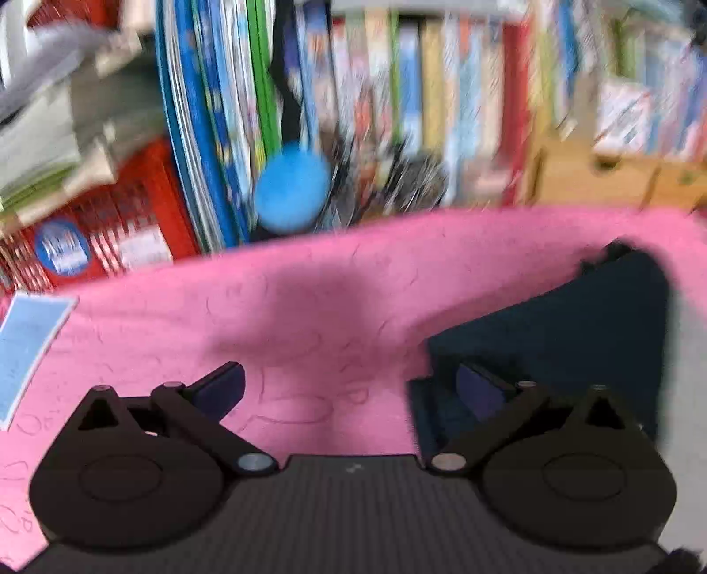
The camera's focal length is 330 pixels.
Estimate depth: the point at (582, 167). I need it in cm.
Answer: 31.2
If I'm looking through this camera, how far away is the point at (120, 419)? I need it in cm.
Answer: 6.3
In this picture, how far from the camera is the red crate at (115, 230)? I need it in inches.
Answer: 10.9
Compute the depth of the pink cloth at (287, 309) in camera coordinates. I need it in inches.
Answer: 10.0
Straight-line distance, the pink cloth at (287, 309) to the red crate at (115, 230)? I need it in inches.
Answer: 8.4
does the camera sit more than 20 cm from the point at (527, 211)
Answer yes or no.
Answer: yes
